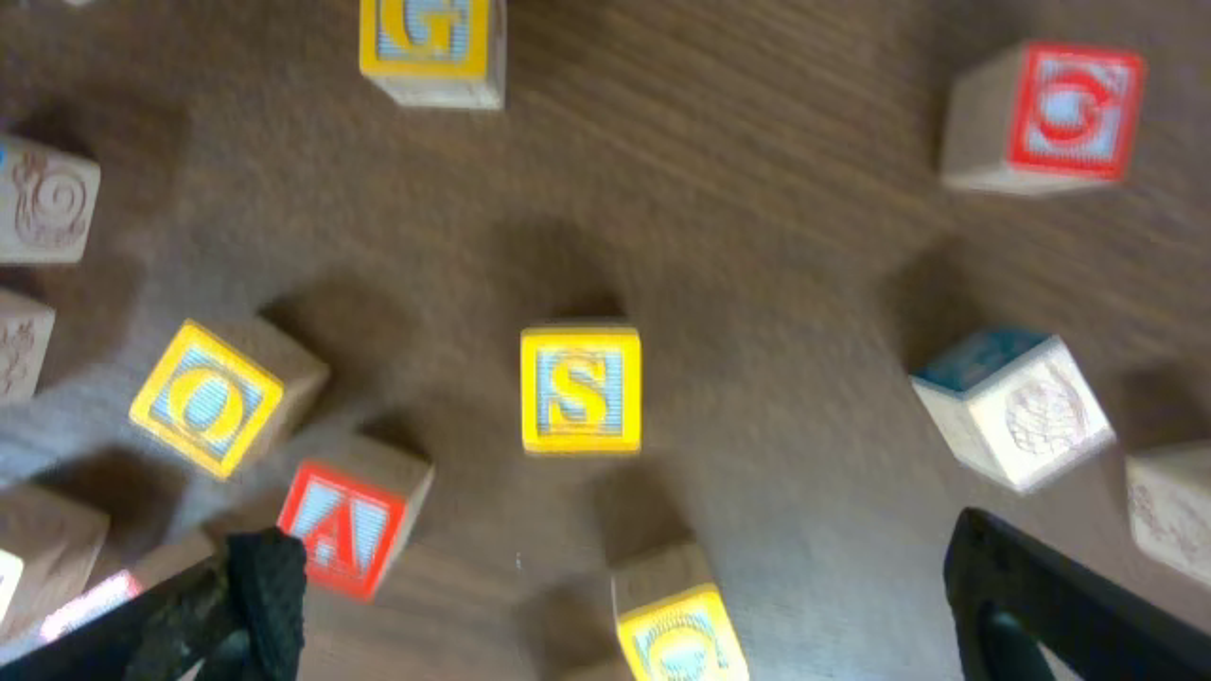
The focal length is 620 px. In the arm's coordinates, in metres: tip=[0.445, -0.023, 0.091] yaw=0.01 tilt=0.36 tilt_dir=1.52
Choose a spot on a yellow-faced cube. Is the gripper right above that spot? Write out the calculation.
Yellow-faced cube: at (581, 360)
Where the gripper would land: (597, 447)
Error right in the picture ≈ -0.004 m
Error up in the picture ≈ 0.023 m
Picture right, in the arm's axes = (cos(yaw), sin(yaw)) = (cos(0.01), sin(0.01)) = (1.000, 0.010)
Picture up, in the arm's axes = (-sin(yaw), cos(yaw)) = (-0.010, 1.000)
Move = error right × picture right + error up × picture up = -0.004 × (1.000, 0.010) + 0.023 × (-0.010, 1.000) = (-0.004, 0.023) m
Target = tip + move = (0.445, -0.023) + (-0.004, 0.023) = (0.441, 0.000) m
Length of the move = √((-0.004)² + 0.023²) = 0.023 m
Lined up (within 0.02 m)? 0.023 ≥ 0.02, so no
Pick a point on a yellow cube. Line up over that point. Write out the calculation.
Yellow cube: at (430, 38)
Where the gripper would land: (597, 447)
Error right in the picture ≈ -0.040 m
Error up in the picture ≈ 0.100 m
Picture right, in the arm's axes = (cos(yaw), sin(yaw)) = (cos(0.01), sin(0.01)) = (1.000, 0.010)
Picture up, in the arm's axes = (-sin(yaw), cos(yaw)) = (-0.010, 1.000)
Move = error right × picture right + error up × picture up = -0.040 × (1.000, 0.010) + 0.100 × (-0.010, 1.000) = (-0.041, 0.100) m
Target = tip + move = (0.445, -0.023) + (-0.041, 0.100) = (0.404, 0.077) m
Length of the move = √((-0.041)² + 0.100²) = 0.108 m
Already lined up (within 0.02 m)? 0.108 ≥ 0.02, so no
